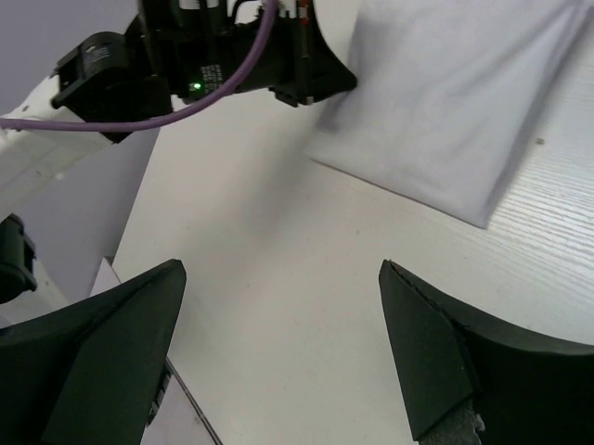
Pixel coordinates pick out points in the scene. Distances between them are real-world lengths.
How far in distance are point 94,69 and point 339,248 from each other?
0.946ft

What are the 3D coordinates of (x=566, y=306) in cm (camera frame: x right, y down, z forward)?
(20.0, 5.8, 26.7)

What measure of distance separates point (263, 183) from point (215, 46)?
0.776 ft

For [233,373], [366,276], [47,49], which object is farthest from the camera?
[47,49]

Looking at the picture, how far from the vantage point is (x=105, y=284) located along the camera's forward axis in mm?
843

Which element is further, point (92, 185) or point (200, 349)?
point (92, 185)

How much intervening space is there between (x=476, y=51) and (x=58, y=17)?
71.0cm

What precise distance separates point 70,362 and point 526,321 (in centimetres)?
31.1

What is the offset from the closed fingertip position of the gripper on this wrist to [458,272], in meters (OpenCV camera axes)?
(0.151, 0.023, 0.174)

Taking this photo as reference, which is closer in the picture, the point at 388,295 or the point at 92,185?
the point at 388,295

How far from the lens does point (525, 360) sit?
56 millimetres

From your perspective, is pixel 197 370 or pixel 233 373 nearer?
pixel 233 373

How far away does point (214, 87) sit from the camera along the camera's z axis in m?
0.33

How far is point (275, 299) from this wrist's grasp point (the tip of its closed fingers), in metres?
0.33

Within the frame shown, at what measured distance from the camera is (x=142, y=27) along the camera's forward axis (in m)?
0.29

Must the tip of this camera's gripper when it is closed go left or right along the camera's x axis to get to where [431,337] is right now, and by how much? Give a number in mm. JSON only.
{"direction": "right", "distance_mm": 41}

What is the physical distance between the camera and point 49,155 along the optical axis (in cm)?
31.5

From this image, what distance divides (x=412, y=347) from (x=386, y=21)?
1.409 feet

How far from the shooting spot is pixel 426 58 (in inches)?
15.04

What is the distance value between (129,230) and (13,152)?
53.6 cm

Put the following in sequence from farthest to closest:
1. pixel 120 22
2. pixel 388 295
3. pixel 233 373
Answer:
pixel 120 22, pixel 233 373, pixel 388 295

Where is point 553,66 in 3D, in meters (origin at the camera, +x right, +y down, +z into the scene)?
(0.214, -0.135, 0.300)

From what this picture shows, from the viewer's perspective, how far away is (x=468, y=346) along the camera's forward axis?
0.245 feet

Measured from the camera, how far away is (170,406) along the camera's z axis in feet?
1.90

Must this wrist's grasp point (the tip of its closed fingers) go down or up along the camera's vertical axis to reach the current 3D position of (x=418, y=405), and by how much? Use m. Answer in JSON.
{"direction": "down", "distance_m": 0.035}

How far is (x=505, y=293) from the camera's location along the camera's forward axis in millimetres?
296

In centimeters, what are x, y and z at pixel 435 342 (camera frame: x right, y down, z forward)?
(3.5, 2.9, 9.2)
